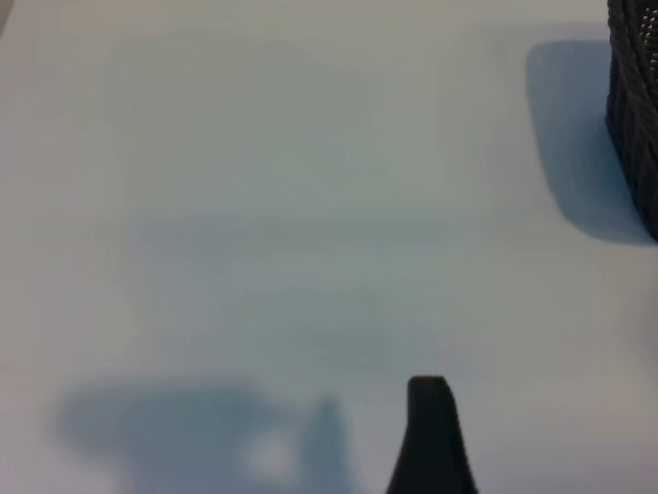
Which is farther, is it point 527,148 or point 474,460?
point 527,148

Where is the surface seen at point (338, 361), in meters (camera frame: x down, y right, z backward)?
(0.064, 0.002, -0.264)

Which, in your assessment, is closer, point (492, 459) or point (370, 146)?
point (492, 459)

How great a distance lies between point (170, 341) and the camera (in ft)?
0.883

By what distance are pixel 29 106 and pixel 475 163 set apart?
288 millimetres

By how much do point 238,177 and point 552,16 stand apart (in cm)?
26.6

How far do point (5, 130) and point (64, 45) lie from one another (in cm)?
7.9

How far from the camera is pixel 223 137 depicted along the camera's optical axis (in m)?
0.335

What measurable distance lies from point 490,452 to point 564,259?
0.113 m

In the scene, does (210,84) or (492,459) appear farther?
(210,84)

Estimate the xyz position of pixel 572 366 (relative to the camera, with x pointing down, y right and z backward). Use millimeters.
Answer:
(66, 117, -264)

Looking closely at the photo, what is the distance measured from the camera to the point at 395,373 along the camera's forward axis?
0.261 meters

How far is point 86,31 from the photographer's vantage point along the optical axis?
0.383 metres

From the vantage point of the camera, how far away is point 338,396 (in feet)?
0.839

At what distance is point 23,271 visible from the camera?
28.8cm

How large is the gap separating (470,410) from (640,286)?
11.9cm

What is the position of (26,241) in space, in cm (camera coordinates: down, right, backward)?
(0.4, -17.2, -29.7)

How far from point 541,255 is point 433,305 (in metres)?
0.069

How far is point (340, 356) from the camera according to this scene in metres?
0.265

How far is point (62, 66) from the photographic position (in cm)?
36.6

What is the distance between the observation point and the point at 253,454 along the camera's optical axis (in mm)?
243
